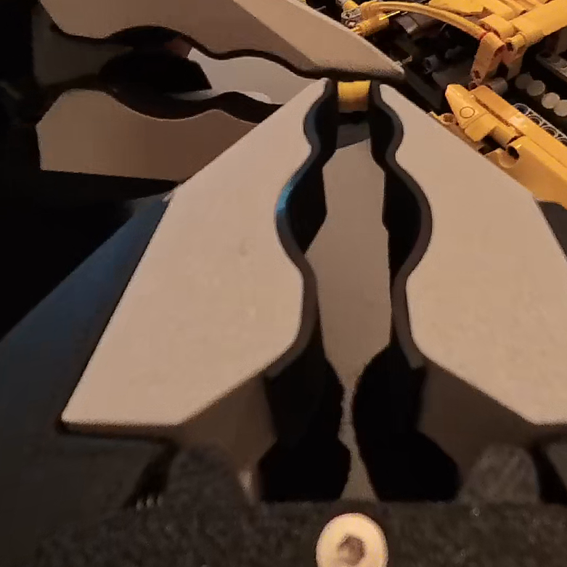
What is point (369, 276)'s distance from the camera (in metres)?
0.242

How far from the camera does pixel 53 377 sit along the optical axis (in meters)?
0.077

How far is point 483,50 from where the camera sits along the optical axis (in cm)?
21.6

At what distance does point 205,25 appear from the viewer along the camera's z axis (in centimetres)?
14.2

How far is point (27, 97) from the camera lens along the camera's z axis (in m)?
0.167

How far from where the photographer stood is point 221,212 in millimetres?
96

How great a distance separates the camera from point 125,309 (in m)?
0.083
